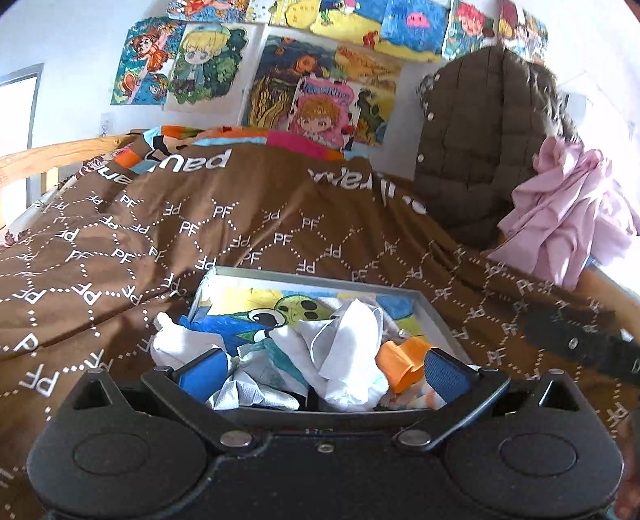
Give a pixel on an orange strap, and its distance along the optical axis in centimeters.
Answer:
(400, 361), 28.9 centimeters

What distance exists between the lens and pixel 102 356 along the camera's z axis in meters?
0.228

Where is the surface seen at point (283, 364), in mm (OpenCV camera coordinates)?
(-33, 93, 260)

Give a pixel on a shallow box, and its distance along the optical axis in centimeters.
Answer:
[439,322], 43.8 centimeters

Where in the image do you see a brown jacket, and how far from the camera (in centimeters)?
(477, 147), 70.7 centimeters

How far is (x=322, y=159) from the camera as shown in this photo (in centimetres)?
70.4

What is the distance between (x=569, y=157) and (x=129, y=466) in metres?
0.775

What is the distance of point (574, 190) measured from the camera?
17.89 inches

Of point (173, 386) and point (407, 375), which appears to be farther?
point (407, 375)

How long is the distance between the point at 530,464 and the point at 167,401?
9.0cm

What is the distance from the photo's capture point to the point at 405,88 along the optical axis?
1005 millimetres

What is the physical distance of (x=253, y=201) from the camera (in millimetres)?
574

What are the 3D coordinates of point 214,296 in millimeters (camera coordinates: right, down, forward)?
(-150, 50, 414)

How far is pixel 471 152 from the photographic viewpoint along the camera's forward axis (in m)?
0.724

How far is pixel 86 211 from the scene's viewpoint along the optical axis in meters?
0.414

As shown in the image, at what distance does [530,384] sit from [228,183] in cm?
59.2

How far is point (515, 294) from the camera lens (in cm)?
44.7

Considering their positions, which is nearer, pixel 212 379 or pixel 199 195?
pixel 212 379

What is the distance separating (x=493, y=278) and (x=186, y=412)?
0.537 m

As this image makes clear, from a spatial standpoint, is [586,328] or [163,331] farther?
[586,328]
